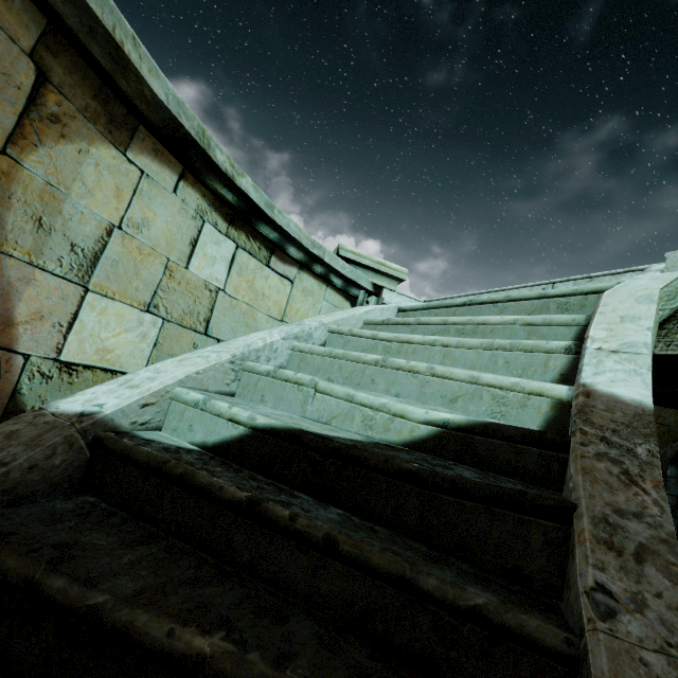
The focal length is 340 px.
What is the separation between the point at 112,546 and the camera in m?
1.21

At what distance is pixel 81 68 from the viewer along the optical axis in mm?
1649

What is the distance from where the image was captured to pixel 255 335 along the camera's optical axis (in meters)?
2.78

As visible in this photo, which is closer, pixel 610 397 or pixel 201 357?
pixel 610 397

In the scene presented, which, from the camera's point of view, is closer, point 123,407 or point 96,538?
point 96,538

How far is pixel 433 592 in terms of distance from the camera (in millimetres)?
1056

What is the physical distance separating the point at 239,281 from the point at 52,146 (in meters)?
1.46

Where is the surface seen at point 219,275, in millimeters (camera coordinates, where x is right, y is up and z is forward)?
(-961, 508, 2732)

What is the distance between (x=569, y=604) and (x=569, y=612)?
0.02 metres

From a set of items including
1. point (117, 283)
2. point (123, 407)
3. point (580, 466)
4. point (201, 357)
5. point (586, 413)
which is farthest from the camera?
point (201, 357)

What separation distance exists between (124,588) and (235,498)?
0.41 m

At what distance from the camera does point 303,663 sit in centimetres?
91

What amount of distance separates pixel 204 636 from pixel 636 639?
1.14 metres

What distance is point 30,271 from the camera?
163 centimetres

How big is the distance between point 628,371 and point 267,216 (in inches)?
105

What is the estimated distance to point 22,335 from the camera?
1.65m

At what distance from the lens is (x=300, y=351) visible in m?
2.79

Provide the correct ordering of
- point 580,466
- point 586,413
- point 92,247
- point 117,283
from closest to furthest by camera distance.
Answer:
point 580,466 → point 586,413 → point 92,247 → point 117,283

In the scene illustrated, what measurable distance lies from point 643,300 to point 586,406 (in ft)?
2.99

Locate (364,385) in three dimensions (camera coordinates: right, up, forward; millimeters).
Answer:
(180, -320, 2355)

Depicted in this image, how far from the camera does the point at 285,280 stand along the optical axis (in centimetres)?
334

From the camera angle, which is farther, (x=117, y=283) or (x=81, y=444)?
(x=117, y=283)

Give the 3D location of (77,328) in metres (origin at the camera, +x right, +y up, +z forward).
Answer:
(-1.44, 0.06, 1.87)
